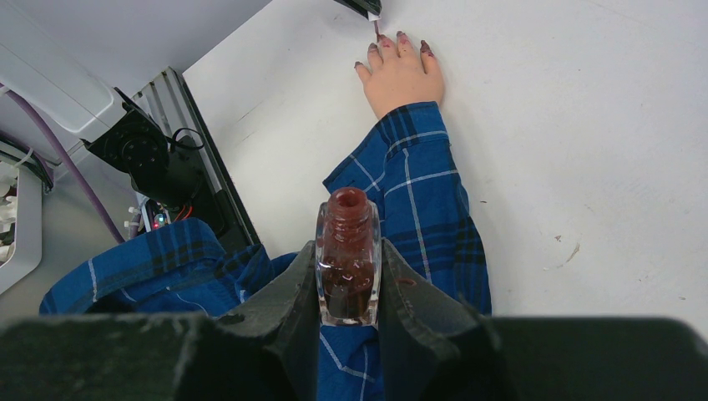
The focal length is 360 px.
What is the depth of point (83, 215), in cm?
56.4
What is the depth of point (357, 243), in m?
0.111
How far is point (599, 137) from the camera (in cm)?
32.1
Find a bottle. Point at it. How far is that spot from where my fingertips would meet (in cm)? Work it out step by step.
Where the fingertips would meet: at (351, 246), depth ≈ 14.9 cm
Bottle: at (347, 242), depth ≈ 11.1 cm
Forward = object depth − fingertip depth = 11.1 − 14.9 = -3.8 cm
Right of the fingertips ≈ -0.1 cm
Down from the fingertips ≈ -0.6 cm
Straight-line distance = √(forward² + right² + down²) = √((-3.8)² + (-0.1)² + (-0.6)²) = 3.8 cm
